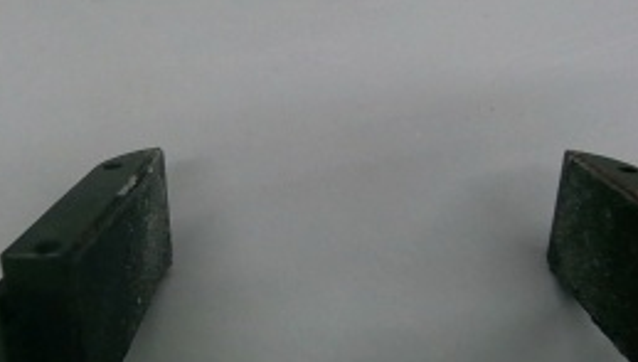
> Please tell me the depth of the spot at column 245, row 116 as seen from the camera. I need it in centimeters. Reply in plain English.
Seen from the camera, the spot at column 245, row 116 lies at a depth of 12.4 centimeters.
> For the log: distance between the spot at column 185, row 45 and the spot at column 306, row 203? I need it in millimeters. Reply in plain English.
The actual distance between the spot at column 185, row 45 and the spot at column 306, row 203 is close to 53 millimeters.
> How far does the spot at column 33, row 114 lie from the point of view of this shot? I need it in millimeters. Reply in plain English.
The range from the camera to the spot at column 33, row 114 is 124 millimeters.
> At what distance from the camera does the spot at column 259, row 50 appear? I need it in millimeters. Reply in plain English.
The depth of the spot at column 259, row 50 is 132 millimeters.
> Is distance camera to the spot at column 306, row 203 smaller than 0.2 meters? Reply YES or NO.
YES
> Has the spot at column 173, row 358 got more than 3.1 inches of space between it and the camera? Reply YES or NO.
YES
